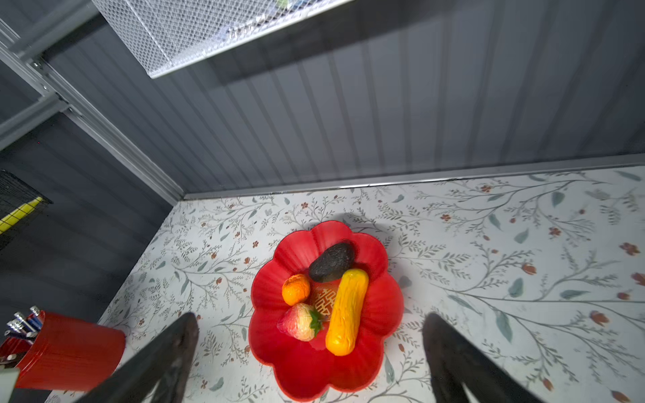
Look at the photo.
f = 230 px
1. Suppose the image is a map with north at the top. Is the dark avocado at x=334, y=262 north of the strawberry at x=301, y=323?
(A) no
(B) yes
(B)
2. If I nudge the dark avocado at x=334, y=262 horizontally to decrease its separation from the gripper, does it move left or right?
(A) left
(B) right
(A)
